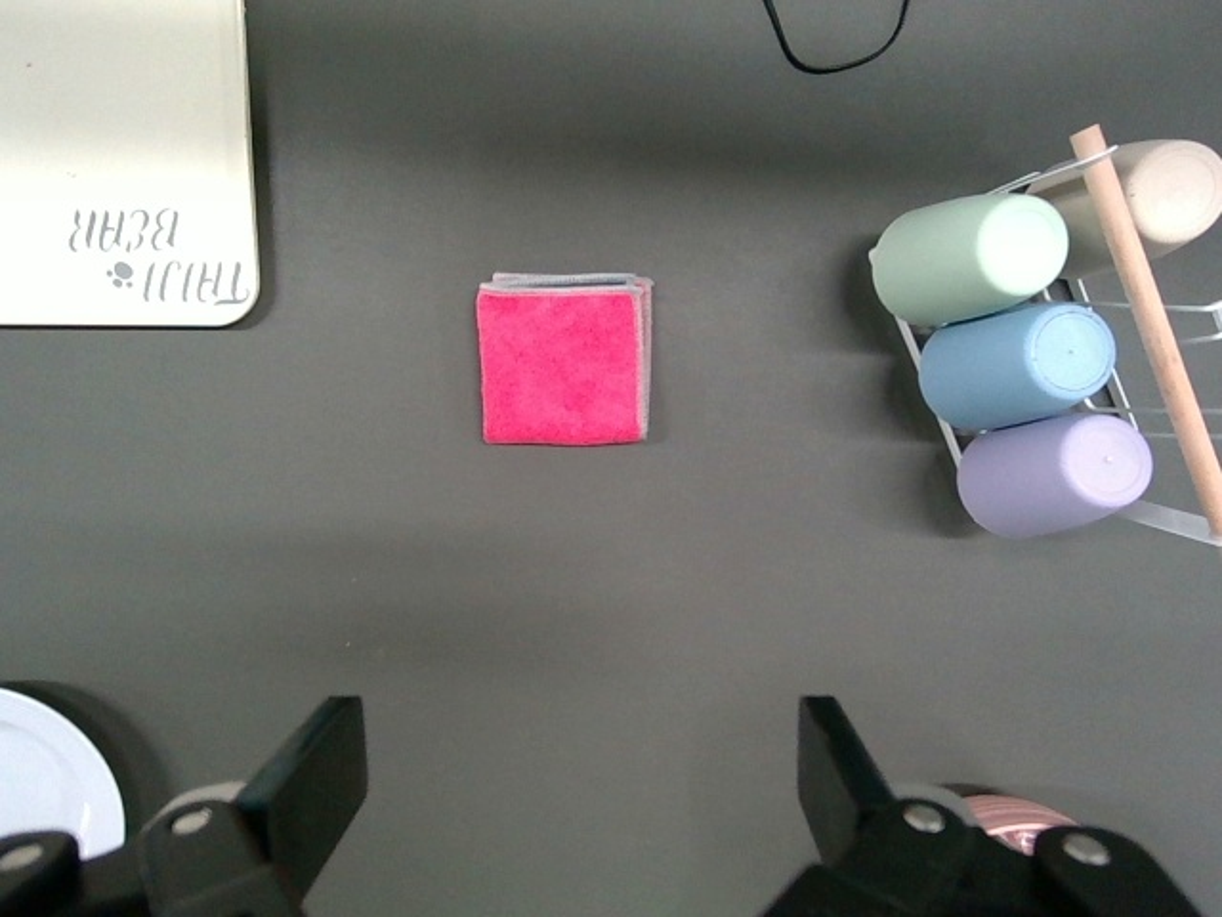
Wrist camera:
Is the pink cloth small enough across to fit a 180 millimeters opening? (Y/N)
Y
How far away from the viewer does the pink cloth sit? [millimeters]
530 millimeters
